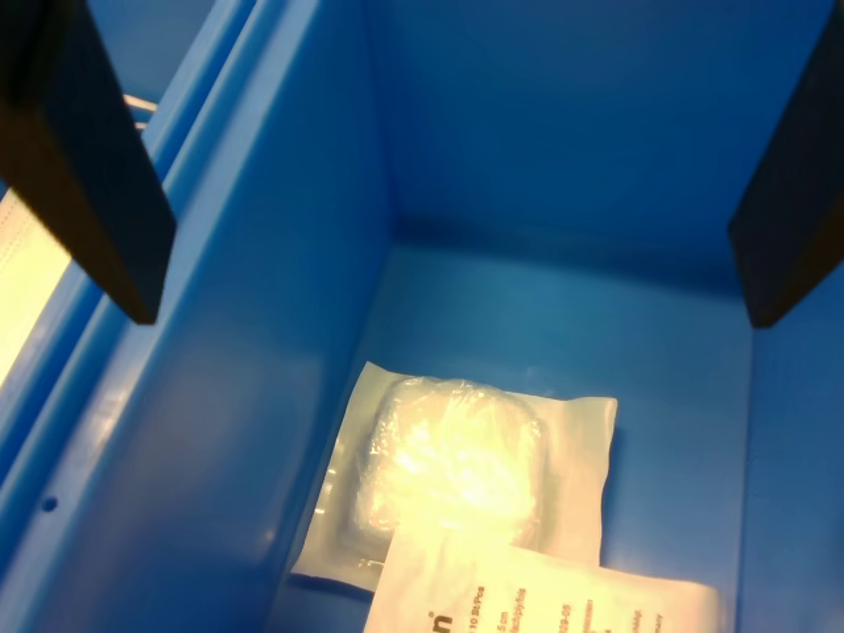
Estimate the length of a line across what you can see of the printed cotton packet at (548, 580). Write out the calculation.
Physical size ~ 8.8 cm
Endpoints: (381, 580), (683, 580)
Size in the image = 683 - 381 = 302 px
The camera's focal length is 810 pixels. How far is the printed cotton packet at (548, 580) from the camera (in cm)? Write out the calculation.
Distance = focal length * physical size / size in the image = 810 * 8.8 / 302 = 23.6 cm
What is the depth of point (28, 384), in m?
0.15
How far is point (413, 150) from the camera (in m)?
0.28
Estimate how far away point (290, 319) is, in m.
0.22
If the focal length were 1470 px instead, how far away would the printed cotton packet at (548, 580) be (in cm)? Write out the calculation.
Distance = focal length * physical size / size in the image = 1470 * 8.8 / 302 = 42.8 cm
